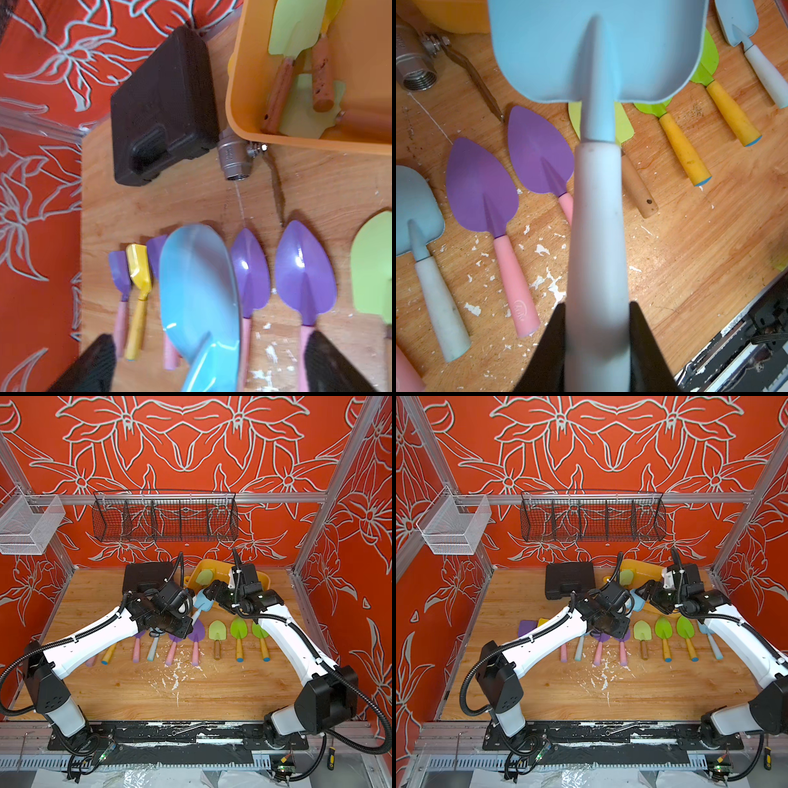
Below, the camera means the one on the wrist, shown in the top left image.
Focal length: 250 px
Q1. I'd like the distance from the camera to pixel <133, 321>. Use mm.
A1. 497

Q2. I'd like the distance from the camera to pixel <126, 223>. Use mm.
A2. 584

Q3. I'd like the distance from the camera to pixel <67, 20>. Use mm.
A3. 458

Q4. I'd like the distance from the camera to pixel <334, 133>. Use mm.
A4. 284

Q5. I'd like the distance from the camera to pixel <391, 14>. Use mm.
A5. 257

